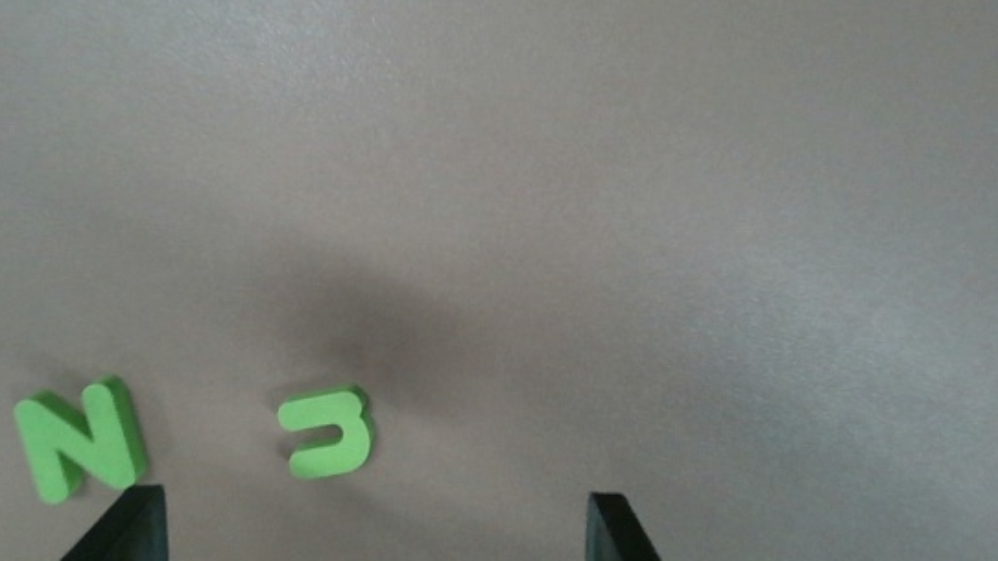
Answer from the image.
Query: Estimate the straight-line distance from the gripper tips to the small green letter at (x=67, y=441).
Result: Roughly 0.10 metres.
